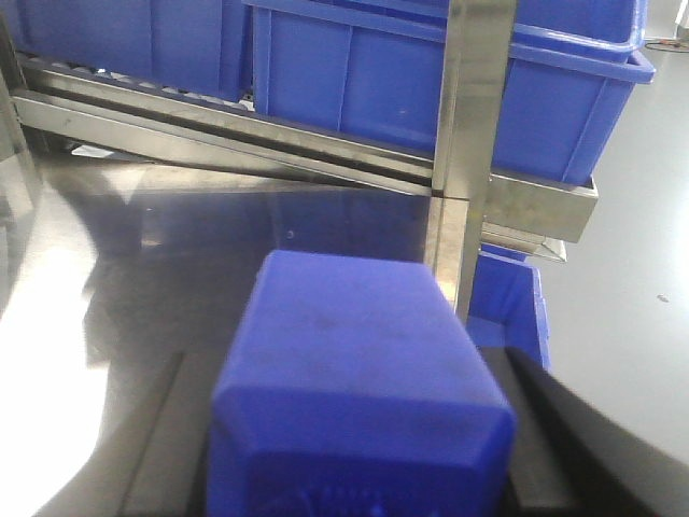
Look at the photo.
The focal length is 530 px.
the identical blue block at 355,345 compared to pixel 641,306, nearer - The identical blue block at 355,345.
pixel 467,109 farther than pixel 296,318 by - 467mm.
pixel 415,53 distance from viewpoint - 613mm.
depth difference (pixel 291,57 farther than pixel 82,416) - 293mm.
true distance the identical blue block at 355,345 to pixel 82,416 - 347mm.
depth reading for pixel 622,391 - 1265mm.
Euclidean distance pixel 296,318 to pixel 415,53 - 575mm.
